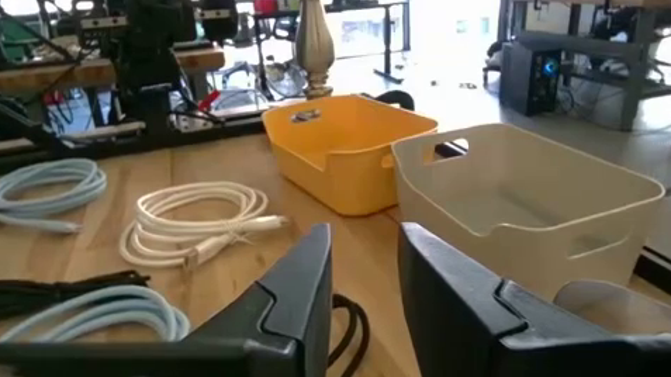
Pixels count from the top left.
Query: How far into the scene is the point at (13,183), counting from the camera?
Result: Approx. 57.2 centimetres.
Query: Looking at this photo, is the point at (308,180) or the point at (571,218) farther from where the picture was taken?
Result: The point at (308,180).
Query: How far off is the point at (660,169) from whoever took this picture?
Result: Approx. 249.5 centimetres.
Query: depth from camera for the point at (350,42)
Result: Approx. 461.8 centimetres.
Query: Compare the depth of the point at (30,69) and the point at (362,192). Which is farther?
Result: The point at (30,69).
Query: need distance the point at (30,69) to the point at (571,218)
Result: Approx. 178.1 centimetres.
